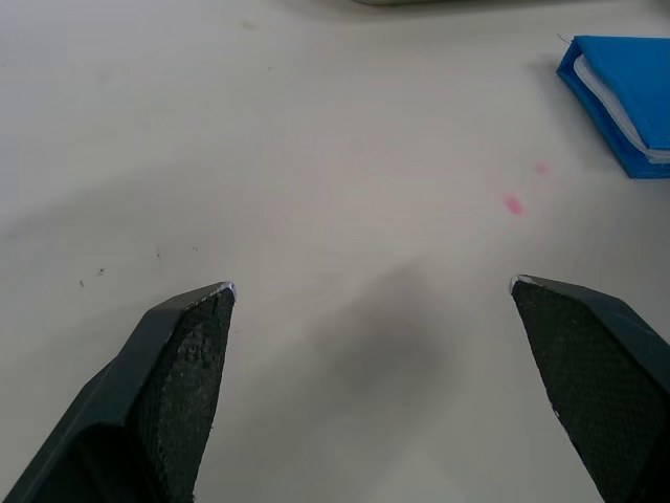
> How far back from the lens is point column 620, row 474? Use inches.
2.6 inches
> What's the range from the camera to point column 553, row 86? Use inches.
9.0 inches
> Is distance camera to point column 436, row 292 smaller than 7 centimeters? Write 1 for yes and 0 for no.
0
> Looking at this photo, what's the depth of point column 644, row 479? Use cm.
6.0 centimeters
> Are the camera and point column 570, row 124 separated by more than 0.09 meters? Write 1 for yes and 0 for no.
1
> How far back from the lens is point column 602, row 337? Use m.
0.069 meters
